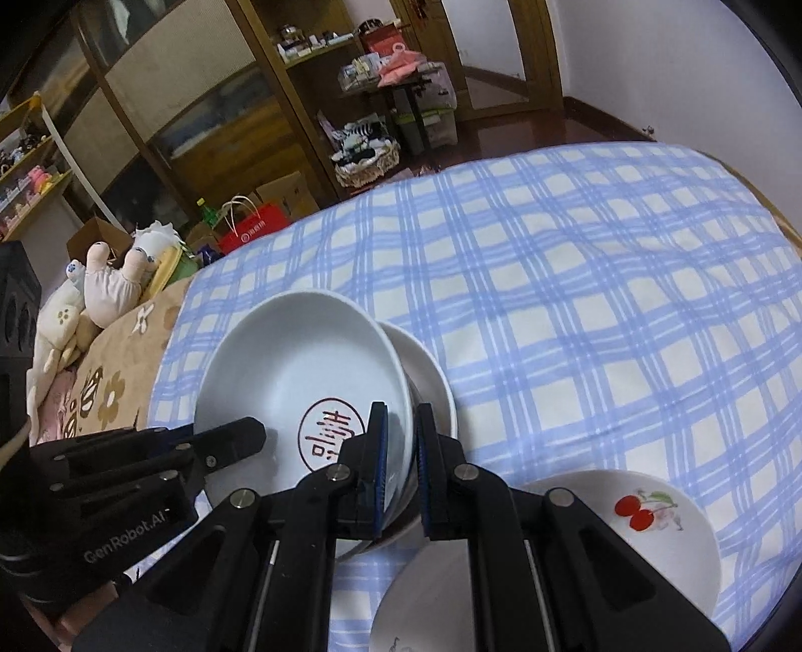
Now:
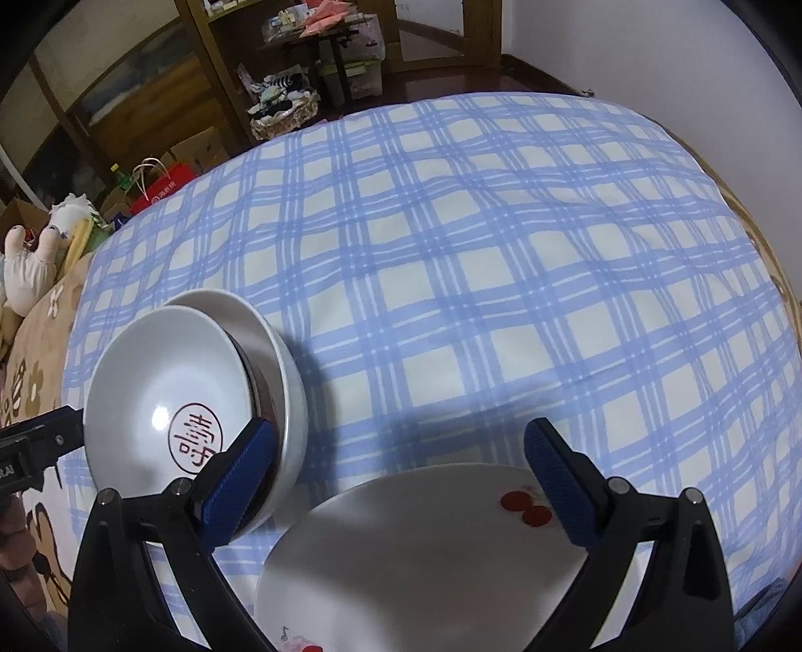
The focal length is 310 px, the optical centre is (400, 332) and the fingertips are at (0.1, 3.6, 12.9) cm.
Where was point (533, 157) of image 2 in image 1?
[620, 209]
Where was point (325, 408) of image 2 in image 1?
[461, 433]
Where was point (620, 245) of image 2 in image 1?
[698, 286]
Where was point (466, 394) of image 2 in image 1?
[584, 418]
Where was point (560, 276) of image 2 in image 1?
[654, 317]
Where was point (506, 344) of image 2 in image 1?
[615, 375]
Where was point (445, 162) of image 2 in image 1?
[549, 216]
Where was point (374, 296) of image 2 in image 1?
[505, 334]
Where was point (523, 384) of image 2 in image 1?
[629, 409]
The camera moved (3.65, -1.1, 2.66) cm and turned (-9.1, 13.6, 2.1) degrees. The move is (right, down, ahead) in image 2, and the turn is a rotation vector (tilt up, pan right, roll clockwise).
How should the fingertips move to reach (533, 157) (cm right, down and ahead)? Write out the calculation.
In image 1: (620, 209)
Lens distortion: too large to triangulate
Depth by eye: about 23.0 cm
Right of the camera: about 12.2 cm
Down from the camera: about -15.9 cm
Offset = (right, down, depth) - fingertips = (12.2, -15.9, 23.0) - (0.1, 3.6, 12.9) = (12.1, -19.5, 10.1) cm
Would closing now pinch that exact spot? no
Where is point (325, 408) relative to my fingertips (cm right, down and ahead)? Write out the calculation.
In image 1: (461, 433)
Lens distortion: too large to triangulate
Depth by eye: about 16.5 cm
Right of the camera: about -4.1 cm
Down from the camera: about 4.2 cm
Offset = (right, down, depth) - fingertips = (-4.1, 4.2, 16.5) - (0.1, 3.6, 12.9) = (-4.2, 0.6, 3.6) cm
Would closing now pinch that exact spot? no
